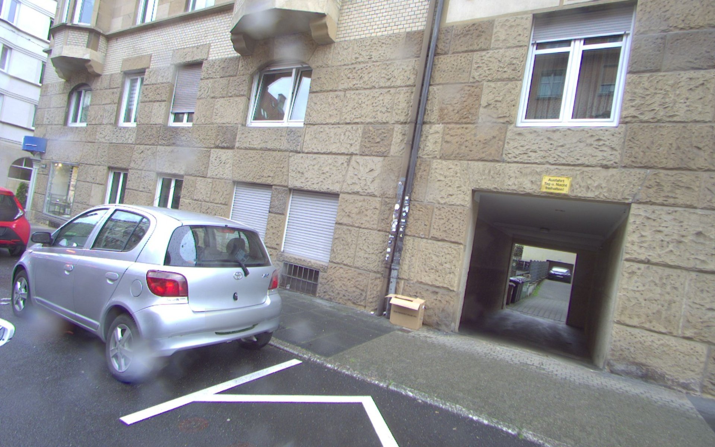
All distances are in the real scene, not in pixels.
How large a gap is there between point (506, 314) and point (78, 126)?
57.7 ft

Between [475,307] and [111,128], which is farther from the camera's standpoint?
[111,128]

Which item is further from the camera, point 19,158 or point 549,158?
point 19,158

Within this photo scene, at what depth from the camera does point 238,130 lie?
9.27 meters

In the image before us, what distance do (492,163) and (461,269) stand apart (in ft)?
5.82

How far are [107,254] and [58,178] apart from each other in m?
15.5

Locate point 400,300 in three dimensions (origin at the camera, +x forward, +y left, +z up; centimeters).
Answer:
(653, -73, -113)

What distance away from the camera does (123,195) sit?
1249cm

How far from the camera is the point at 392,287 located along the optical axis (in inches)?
260

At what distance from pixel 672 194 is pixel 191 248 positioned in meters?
5.96

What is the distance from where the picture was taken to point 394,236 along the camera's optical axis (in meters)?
6.68

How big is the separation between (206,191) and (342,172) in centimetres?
431

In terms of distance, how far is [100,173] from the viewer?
1268 cm

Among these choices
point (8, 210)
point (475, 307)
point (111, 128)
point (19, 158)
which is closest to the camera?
point (8, 210)

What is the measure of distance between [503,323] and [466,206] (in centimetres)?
585

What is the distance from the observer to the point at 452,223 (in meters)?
6.32

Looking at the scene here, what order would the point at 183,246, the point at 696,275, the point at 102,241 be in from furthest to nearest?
1. the point at 696,275
2. the point at 102,241
3. the point at 183,246

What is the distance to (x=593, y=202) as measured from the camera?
541 cm

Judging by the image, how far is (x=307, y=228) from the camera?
804 cm

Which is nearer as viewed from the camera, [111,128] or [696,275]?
[696,275]

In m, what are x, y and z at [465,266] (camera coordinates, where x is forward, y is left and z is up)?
(6.49, -1.87, -0.56)

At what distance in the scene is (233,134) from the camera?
9355mm

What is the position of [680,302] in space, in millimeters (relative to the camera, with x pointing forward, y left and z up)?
(4727, -4128, -850)
